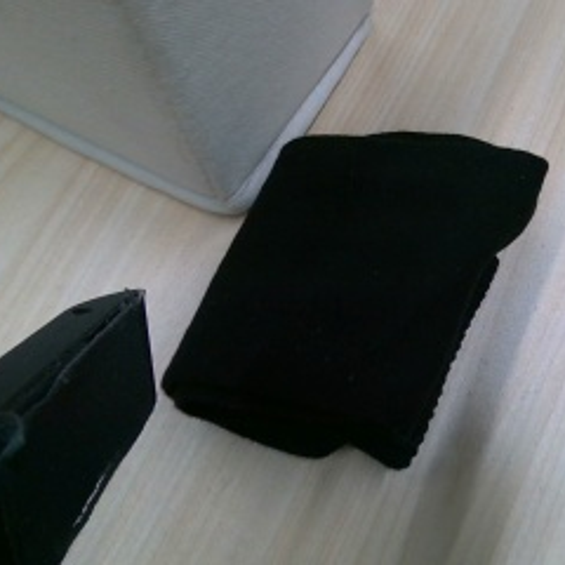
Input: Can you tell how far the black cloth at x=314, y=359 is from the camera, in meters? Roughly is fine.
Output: That's 0.14 m.
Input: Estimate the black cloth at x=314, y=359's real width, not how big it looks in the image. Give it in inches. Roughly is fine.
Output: Probably around 3 in.
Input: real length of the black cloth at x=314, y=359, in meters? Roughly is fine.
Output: My estimate is 0.11 m.
